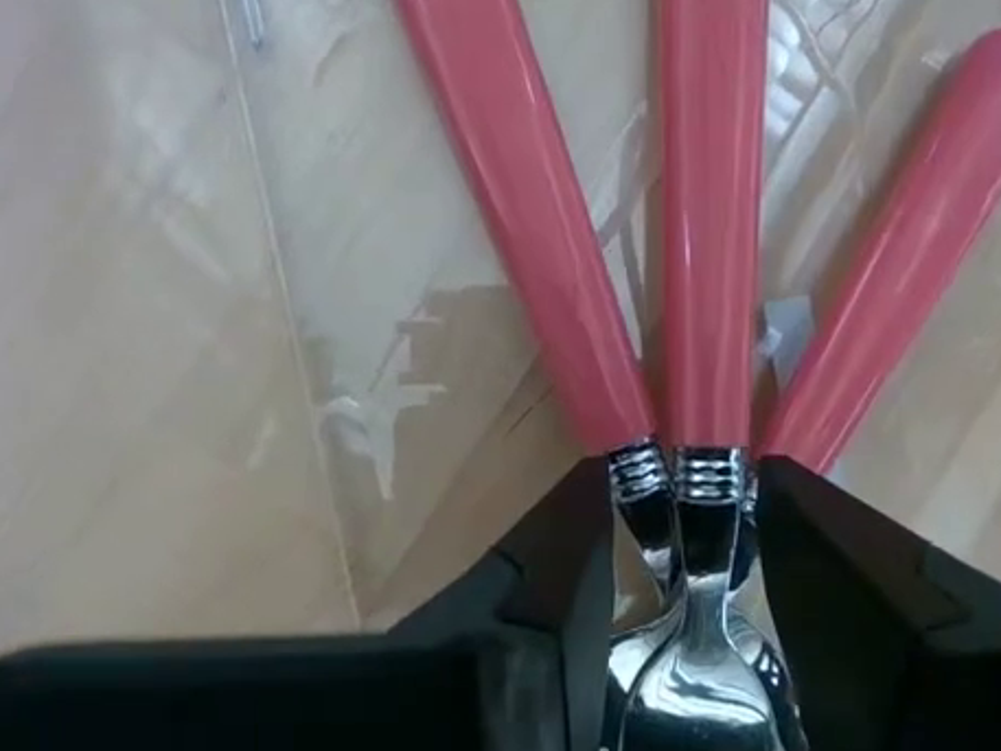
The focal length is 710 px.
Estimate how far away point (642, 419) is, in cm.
11.8
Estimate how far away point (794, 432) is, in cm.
12.3
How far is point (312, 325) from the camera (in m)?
0.12
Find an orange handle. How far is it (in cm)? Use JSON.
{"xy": [999, 97], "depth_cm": 12.8}
